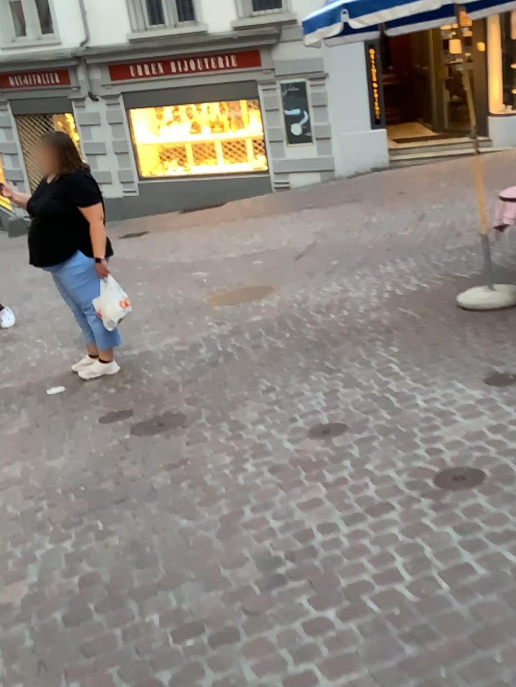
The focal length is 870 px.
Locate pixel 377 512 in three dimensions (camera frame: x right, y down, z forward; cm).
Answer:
(44, 62, 325)

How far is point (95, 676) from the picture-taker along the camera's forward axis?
2.62 m

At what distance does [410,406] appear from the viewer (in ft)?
14.0

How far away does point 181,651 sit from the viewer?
104 inches

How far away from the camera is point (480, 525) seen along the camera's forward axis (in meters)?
3.00

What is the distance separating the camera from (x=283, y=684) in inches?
94.1

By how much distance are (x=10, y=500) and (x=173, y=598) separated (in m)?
1.45

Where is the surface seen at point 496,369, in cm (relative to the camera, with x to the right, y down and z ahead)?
(125, 14, 452)

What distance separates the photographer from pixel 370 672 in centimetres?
236

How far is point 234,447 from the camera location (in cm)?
420

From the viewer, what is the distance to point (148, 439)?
456 centimetres

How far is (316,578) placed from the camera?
2.88m

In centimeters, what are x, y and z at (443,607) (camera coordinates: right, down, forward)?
(54, 77, 258)
